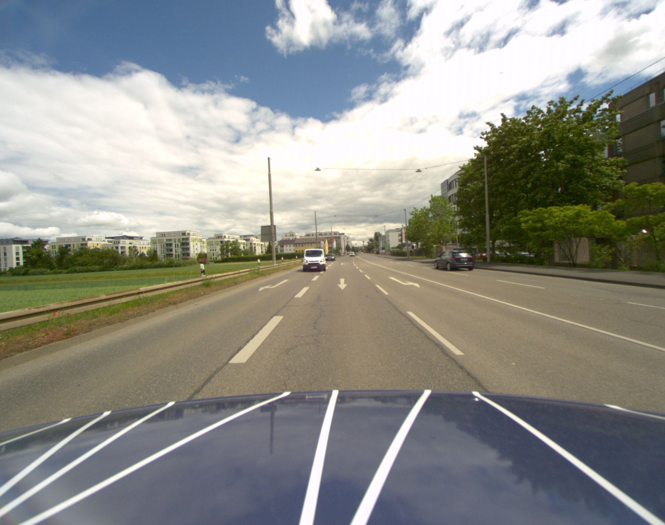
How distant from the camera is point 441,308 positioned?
773 centimetres

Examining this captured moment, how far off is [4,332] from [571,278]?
18.9 meters

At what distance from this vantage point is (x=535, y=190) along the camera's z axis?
81.7 feet

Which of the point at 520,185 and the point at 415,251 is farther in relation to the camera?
the point at 415,251

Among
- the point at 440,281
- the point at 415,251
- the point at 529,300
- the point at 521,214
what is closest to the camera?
the point at 529,300

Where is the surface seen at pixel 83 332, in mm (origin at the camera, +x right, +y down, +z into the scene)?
(-4970, 1384, 5561)

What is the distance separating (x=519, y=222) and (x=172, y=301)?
24270 millimetres

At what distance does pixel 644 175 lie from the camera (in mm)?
23956

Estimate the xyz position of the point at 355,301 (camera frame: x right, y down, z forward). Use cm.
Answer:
(78, 131, 941)

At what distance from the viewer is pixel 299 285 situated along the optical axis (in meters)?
14.6

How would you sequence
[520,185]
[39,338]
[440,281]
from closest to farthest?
[39,338]
[440,281]
[520,185]

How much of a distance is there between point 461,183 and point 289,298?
101 feet

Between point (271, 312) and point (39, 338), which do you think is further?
point (271, 312)

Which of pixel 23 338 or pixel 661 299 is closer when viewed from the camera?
pixel 23 338

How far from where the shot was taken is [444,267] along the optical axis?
21209 millimetres

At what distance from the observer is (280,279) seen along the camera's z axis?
17.8 metres

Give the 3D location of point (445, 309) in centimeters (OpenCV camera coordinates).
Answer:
(321, 131, 774)

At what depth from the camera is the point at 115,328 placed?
19.8 ft

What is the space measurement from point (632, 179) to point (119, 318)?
3897 centimetres

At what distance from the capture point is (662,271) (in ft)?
41.5

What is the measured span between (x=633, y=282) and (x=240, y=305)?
604 inches

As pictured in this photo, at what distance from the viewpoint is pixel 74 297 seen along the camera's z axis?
2035 cm

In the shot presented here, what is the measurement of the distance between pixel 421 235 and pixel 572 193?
23.1 meters
